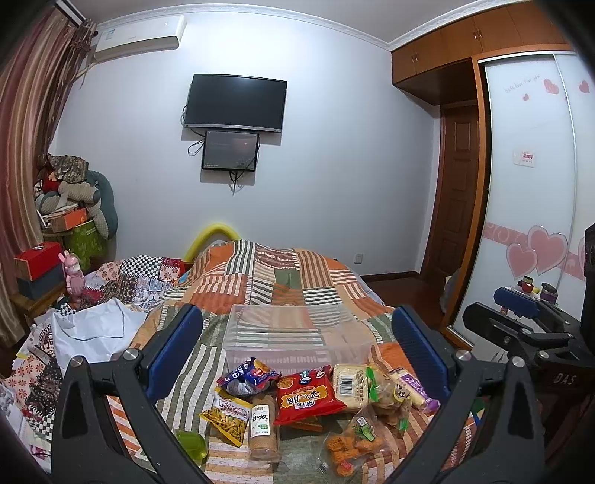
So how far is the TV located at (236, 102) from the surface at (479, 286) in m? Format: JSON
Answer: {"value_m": 2.06}
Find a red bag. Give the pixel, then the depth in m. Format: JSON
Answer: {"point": [311, 398], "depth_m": 0.25}
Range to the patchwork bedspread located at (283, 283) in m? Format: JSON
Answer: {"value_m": 0.83}
